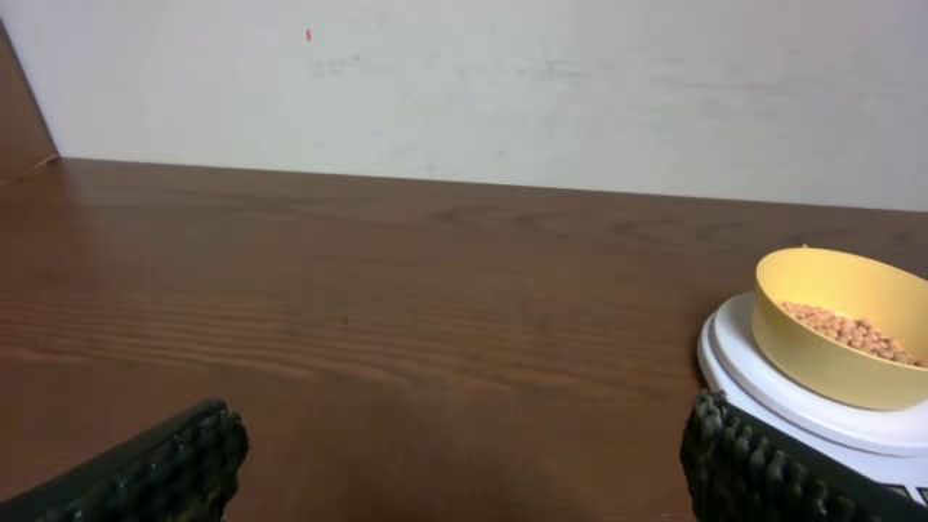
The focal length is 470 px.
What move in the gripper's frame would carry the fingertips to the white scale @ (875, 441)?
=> 22.3 centimeters right, 12.8 centimeters down and 11.6 centimeters forward
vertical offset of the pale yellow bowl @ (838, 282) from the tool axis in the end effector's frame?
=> 8.7 centimeters down
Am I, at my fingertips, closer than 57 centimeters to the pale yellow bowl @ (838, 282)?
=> yes
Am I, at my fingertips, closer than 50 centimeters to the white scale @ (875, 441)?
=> yes
